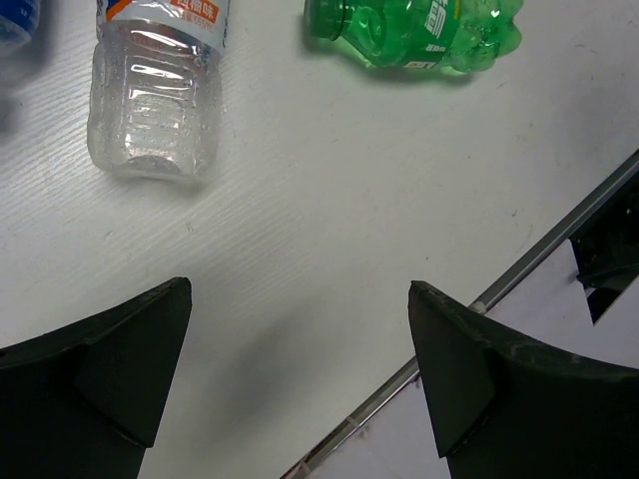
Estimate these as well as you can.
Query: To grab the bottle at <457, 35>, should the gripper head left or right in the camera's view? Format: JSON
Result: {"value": "right"}
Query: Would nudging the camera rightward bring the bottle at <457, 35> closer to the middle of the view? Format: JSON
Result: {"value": "yes"}
